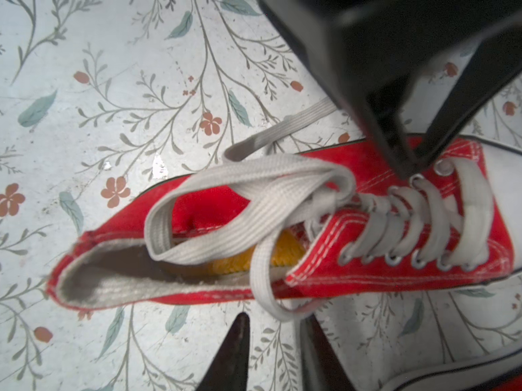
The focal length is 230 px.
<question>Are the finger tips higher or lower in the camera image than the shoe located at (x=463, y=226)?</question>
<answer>In the camera image, the finger tips appear lower than the shoe located at (x=463, y=226).</answer>
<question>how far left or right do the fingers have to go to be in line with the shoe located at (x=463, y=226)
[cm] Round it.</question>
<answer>Roughly 9 centimetres to the right for the shoe located at (x=463, y=226).</answer>
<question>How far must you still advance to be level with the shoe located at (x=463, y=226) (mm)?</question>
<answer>About 26 millimetres.</answer>
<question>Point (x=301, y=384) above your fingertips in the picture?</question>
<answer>No.</answer>
